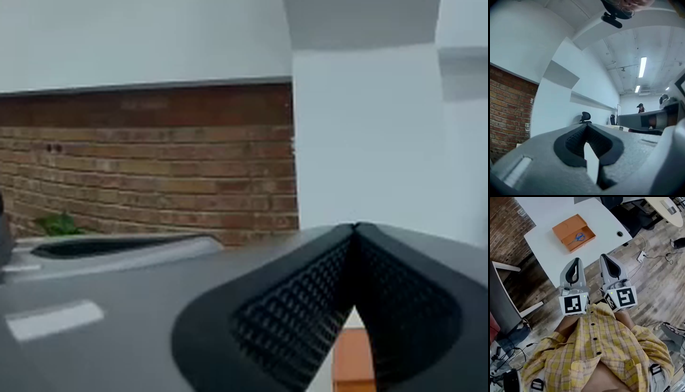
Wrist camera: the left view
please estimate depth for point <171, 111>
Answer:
1063 mm
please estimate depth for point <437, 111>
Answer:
604 mm
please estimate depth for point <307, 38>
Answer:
661 mm
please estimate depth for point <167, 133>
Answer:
1085 mm
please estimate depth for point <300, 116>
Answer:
732 mm
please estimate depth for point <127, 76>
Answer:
951 mm
